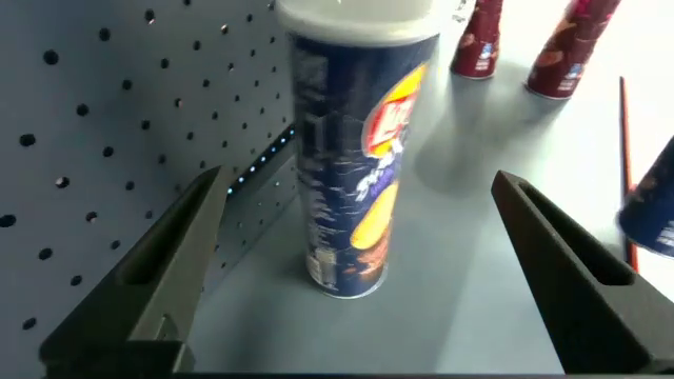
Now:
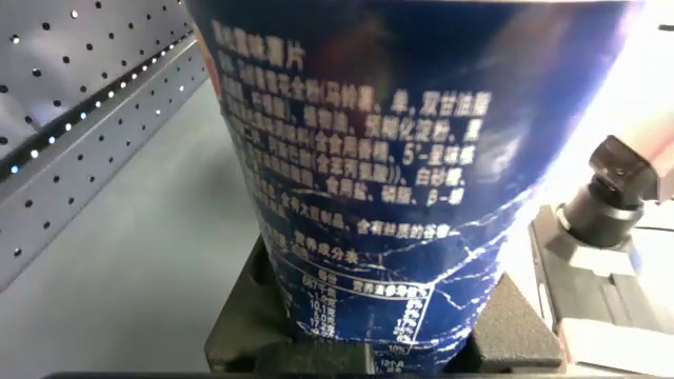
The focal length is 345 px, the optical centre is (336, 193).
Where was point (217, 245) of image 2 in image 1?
[428, 206]
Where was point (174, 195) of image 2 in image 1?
hidden
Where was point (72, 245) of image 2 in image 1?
hidden
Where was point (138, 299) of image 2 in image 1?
hidden
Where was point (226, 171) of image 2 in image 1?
[428, 149]
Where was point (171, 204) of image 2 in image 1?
hidden
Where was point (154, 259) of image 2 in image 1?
hidden
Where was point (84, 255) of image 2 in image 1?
hidden
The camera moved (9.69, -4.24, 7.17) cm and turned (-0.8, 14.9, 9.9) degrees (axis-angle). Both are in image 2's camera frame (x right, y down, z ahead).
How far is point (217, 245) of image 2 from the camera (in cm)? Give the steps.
Same point in image 1: (428, 206)
Lens distortion: small
With the camera's turn undone = (428, 206) rotated by (0.8, -14.9, -9.9) degrees = (337, 193)
Disparity in x = 337 − 217 = 120 px
Pixels from centre = 337 − 336 = 1 px
Depth = (focal length × move right − pixels from centre × move ahead) ÷ disparity = (345 × 9.69 − 1 × 7.17) ÷ 120 = (3343.05 − 7.17) ÷ 120 = 3335.88 ÷ 120 = 27.8 cm
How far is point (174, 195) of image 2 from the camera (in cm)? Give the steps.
Same point in image 1: hidden, so can't triangulate
Estimated depth ≈ 30.6 cm
